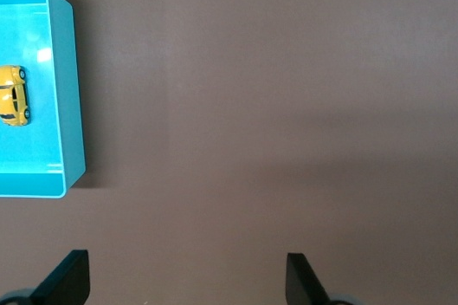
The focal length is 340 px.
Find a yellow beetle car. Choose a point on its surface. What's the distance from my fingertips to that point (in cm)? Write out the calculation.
Where the fingertips would meet: pixel (188, 271), depth ≈ 16.4 cm
Yellow beetle car: pixel (9, 95), depth ≈ 56.4 cm
Forward = object depth − fingertip depth = 56.4 − 16.4 = 40.0 cm
Right of the fingertips ≈ -32.8 cm
Down from the fingertips ≈ -14.5 cm
Straight-line distance = √(forward² + right² + down²) = √(40.0² + (-32.8)² + (-14.5)²) = 53.7 cm
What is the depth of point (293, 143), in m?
0.590
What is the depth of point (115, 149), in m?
0.608
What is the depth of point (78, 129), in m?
0.583
